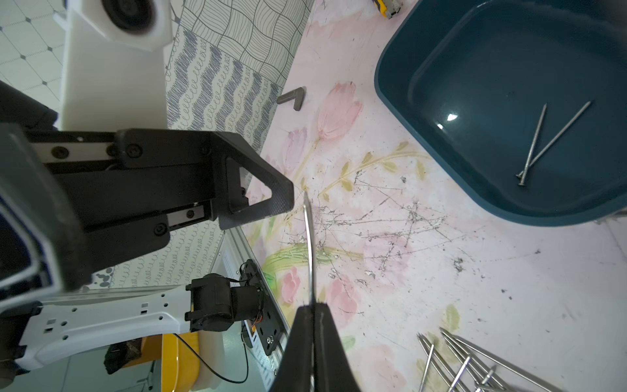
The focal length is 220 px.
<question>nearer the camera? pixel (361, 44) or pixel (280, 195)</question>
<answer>pixel (280, 195)</answer>
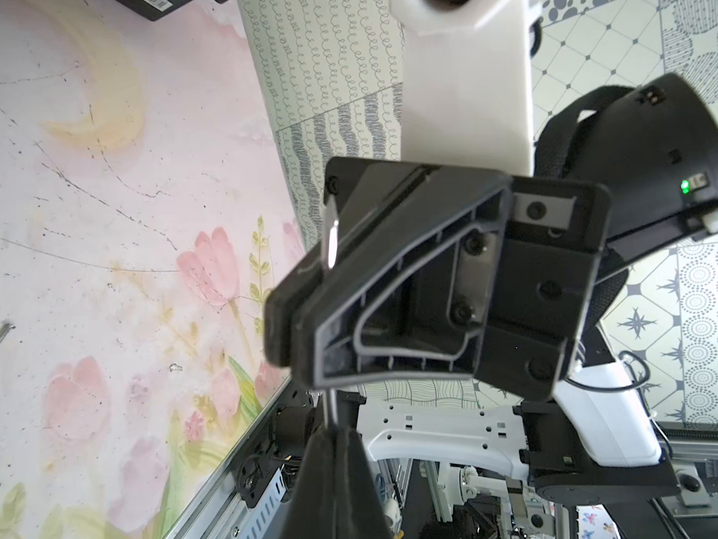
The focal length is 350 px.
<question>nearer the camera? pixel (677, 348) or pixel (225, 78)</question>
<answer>pixel (225, 78)</answer>
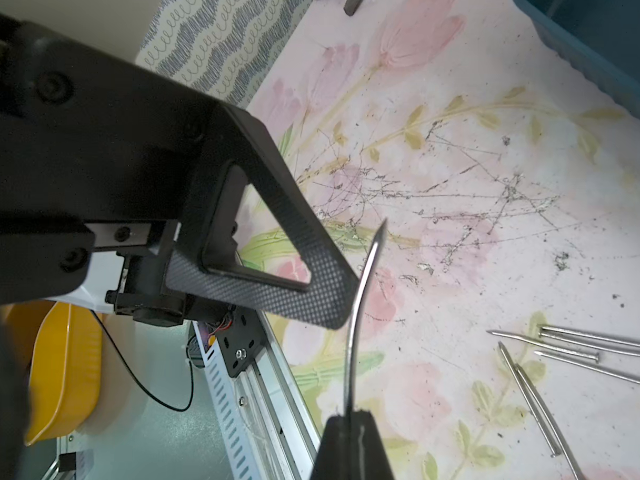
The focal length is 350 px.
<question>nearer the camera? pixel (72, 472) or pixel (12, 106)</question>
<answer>pixel (12, 106)</answer>
